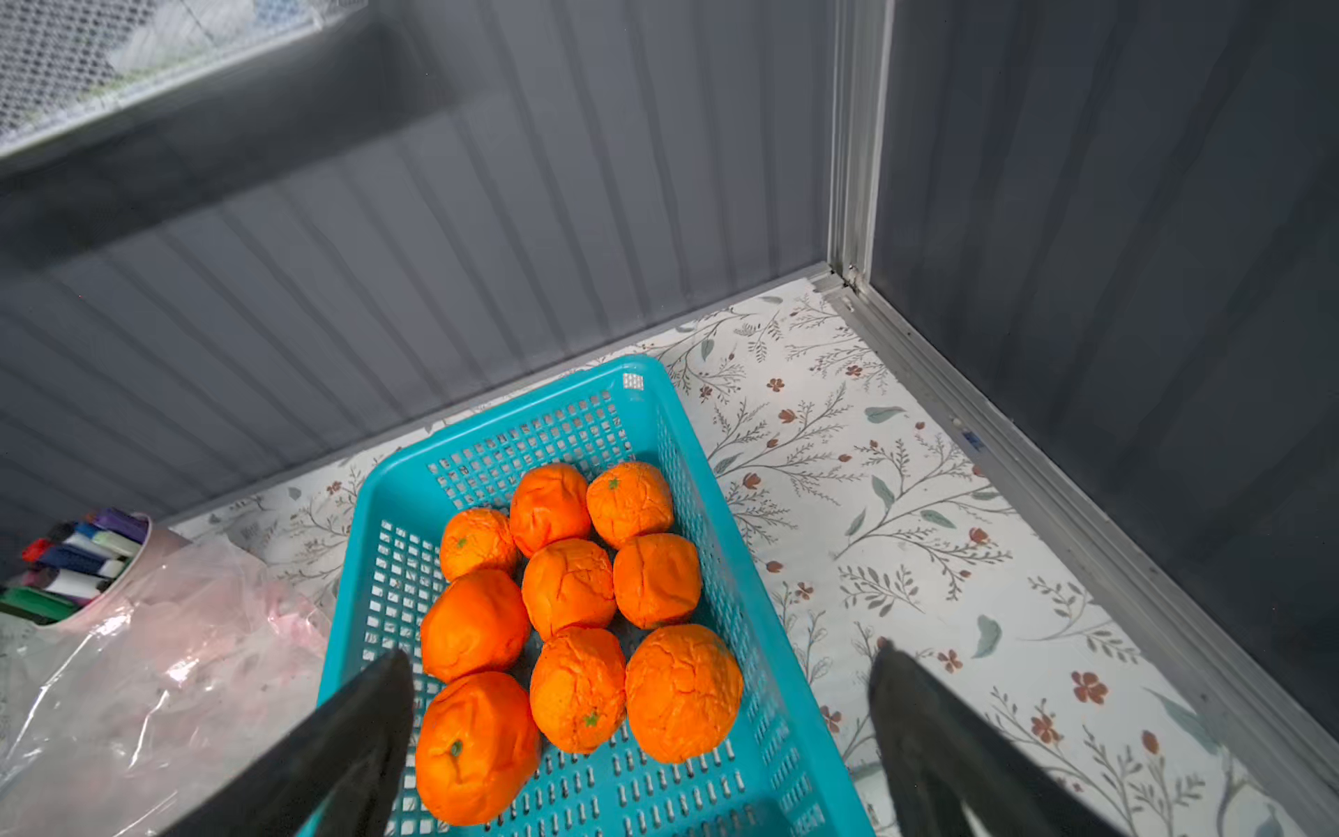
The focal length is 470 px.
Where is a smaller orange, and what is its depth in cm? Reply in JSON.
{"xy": [569, 573], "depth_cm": 32.9}
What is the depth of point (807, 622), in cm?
33.3
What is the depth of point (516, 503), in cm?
38.7
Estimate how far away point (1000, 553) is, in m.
0.33
